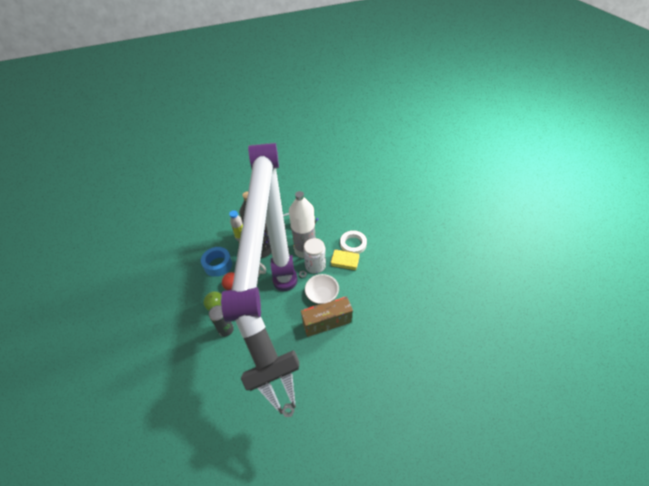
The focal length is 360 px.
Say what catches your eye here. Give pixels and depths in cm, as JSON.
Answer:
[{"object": "box", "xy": [326, 316], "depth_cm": 118.9}, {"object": "bowl", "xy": [322, 289], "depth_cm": 135.7}, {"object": "sponge", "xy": [344, 260], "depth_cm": 140.7}, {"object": "can", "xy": [219, 322], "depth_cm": 116.2}]

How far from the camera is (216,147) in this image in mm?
1914

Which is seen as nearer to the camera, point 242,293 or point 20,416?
point 242,293

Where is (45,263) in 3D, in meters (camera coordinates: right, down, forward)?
(-1.118, 0.084, 1.464)

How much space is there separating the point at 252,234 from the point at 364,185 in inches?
36.53

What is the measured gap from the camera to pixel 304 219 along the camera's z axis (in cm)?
127.4

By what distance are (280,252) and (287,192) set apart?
535mm

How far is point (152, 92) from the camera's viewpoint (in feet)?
7.477

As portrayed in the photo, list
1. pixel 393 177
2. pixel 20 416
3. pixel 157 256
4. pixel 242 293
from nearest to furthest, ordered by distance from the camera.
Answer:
1. pixel 242 293
2. pixel 20 416
3. pixel 157 256
4. pixel 393 177

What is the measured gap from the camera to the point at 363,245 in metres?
1.456

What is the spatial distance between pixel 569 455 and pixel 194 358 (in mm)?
1159

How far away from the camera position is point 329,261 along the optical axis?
1441mm

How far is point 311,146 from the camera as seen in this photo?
74.93 inches

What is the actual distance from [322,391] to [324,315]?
0.762 feet

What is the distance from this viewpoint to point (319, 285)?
1.361 m

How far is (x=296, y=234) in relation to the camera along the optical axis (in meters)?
1.347

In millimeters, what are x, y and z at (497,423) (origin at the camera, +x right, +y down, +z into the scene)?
(511, 534, 1061)

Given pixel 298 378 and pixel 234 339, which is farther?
pixel 234 339
